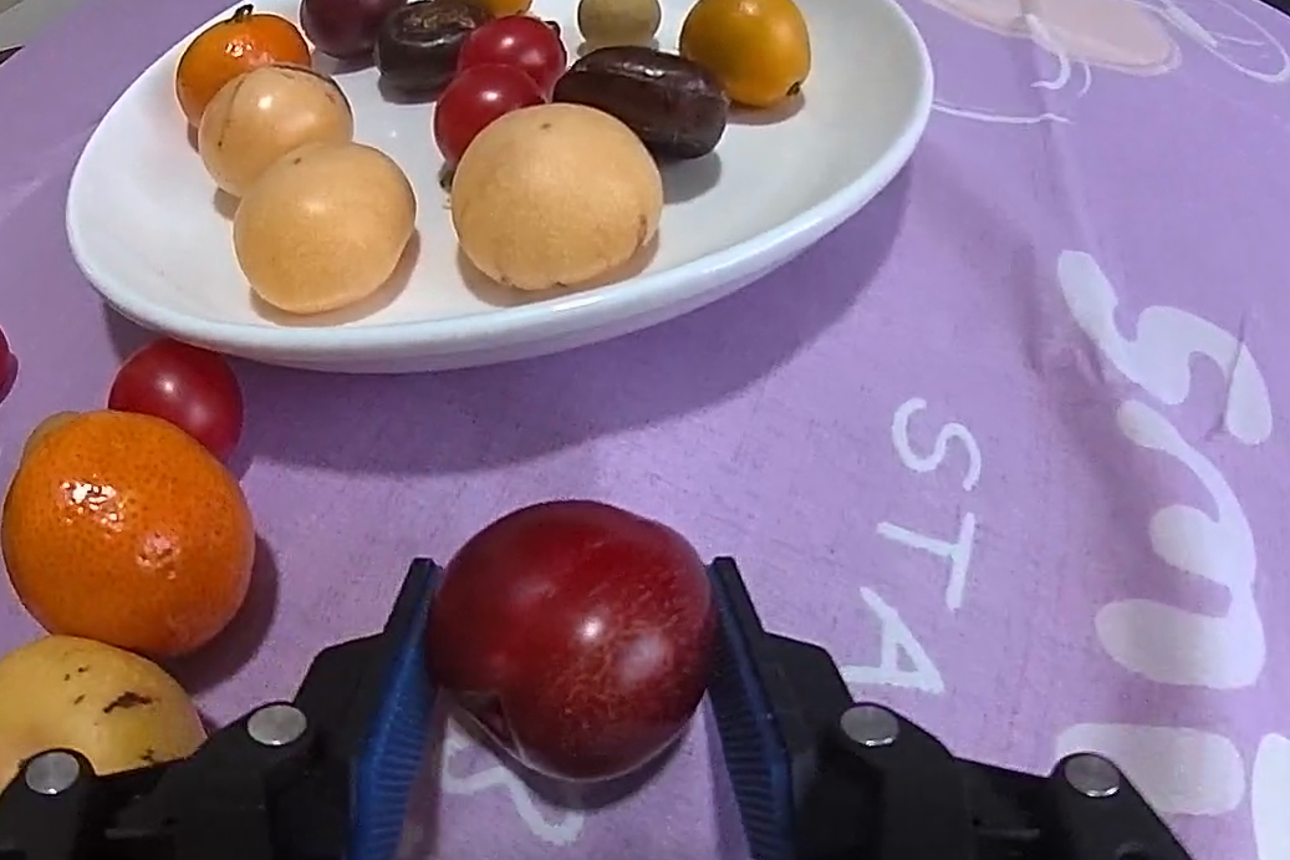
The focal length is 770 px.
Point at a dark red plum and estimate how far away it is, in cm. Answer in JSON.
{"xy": [571, 632], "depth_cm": 9.2}
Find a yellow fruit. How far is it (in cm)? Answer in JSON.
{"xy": [80, 719], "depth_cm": 8.4}
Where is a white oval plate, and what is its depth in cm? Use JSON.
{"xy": [870, 159], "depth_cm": 15.0}
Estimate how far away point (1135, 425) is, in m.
0.136
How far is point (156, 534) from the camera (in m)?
0.104
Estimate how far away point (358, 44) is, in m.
0.249
